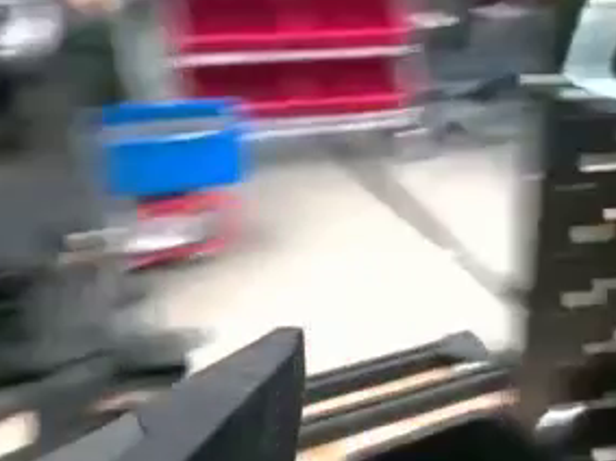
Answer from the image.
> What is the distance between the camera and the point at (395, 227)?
294.1 centimetres
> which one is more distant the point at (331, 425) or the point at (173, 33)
the point at (173, 33)
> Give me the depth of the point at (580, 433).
25.5 centimetres
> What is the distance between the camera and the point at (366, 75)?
353.5 centimetres
